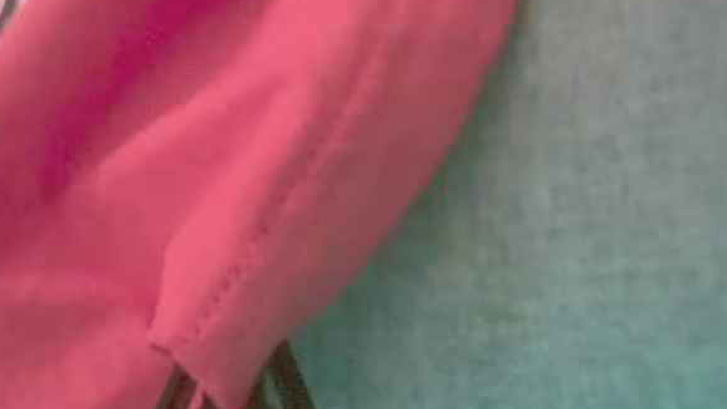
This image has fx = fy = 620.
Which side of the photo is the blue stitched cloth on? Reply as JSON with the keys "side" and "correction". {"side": "left", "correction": "The stitched cloth is pinkish-red, not blue."}
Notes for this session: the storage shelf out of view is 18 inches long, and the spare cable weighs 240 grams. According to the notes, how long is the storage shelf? The storage shelf is 18 inches long.
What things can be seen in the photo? A pinkish-red stitched cloth, a grey-green woven-looking surface, and a dark object partly showing at the bottom edge.
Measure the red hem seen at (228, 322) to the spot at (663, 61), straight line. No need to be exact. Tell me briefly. That's roughly 3 inches.
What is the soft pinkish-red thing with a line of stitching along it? It is a piece of fabric with a stitched hem, possibly part of a garment.
